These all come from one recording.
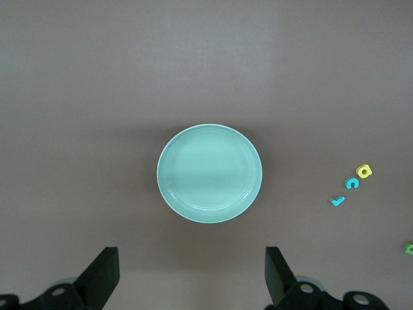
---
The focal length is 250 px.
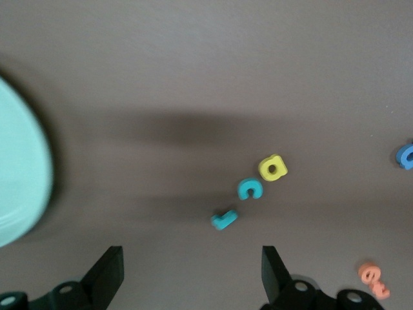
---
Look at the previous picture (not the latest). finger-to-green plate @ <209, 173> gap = 33.0cm
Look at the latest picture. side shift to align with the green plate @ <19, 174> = 17.4cm left
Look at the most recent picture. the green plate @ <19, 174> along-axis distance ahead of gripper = 8.1cm
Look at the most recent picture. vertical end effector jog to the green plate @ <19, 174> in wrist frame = 3.9cm up
